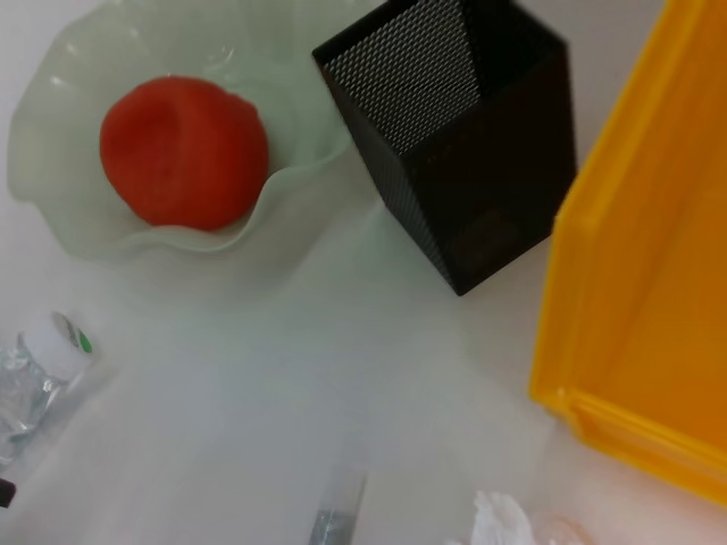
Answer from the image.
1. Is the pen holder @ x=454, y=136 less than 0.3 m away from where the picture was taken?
yes
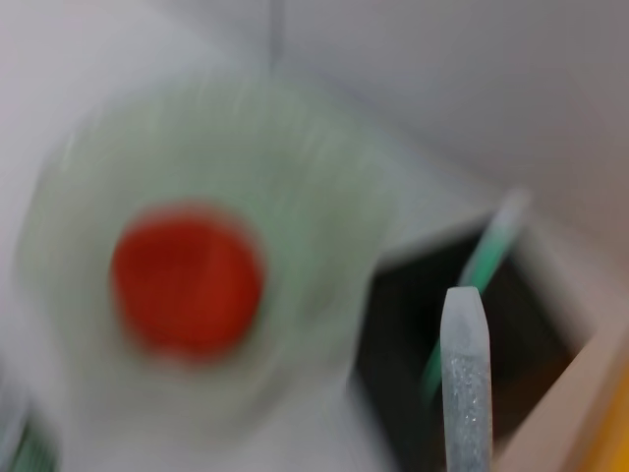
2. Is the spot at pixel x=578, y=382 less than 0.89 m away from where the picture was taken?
yes
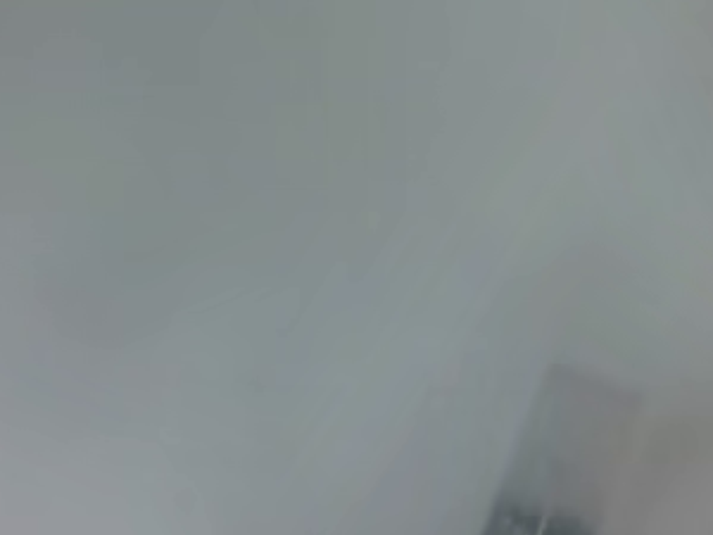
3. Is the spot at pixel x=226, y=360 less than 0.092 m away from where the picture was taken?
no
